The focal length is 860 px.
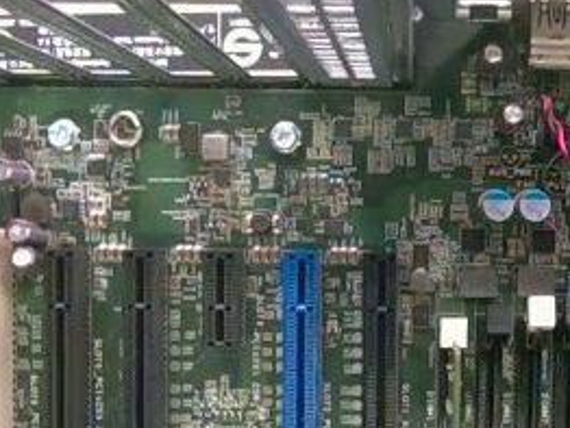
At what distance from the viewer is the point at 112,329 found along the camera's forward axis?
239mm

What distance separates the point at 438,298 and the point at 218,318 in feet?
0.19

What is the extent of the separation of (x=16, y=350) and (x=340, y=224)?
93 mm

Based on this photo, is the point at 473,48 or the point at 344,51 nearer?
the point at 344,51

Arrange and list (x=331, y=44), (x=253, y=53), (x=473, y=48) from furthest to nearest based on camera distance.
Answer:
(x=473, y=48) > (x=253, y=53) > (x=331, y=44)

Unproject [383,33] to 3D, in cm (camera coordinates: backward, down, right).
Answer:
(-16.0, -3.4, 1.9)

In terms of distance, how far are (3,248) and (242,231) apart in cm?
6.1

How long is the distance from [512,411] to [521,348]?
0.02m

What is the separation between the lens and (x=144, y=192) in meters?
0.24

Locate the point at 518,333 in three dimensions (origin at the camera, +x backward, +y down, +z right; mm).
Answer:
(-220, 32, 62)

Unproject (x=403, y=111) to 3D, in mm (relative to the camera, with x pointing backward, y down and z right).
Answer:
(-227, -27, 32)

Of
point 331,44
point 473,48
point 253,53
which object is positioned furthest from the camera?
point 473,48

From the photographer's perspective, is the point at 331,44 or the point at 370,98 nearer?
the point at 331,44

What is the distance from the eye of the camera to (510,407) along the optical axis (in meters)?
0.22

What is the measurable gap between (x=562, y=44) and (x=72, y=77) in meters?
0.12

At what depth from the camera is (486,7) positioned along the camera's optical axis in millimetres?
198

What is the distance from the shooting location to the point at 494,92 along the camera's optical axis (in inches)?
8.80

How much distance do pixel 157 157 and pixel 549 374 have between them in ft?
0.39

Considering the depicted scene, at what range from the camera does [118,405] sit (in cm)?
23.8

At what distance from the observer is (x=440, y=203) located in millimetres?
226

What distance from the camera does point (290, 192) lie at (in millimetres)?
232

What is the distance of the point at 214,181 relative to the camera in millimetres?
235
